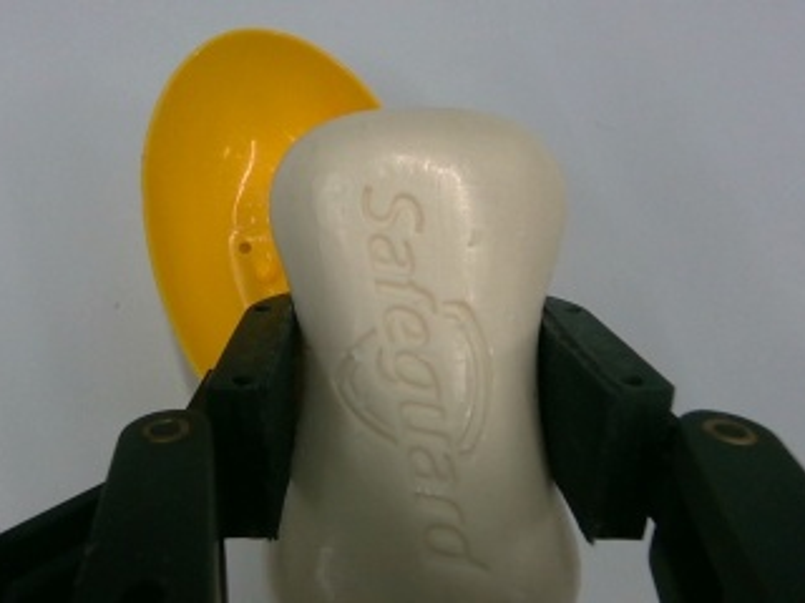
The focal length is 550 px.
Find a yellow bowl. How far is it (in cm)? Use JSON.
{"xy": [260, 86], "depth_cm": 15.9}
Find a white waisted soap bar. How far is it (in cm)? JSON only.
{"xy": [418, 194], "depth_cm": 8.3}
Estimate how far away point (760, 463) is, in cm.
6.1
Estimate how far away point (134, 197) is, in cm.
20.2
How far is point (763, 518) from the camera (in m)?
0.05
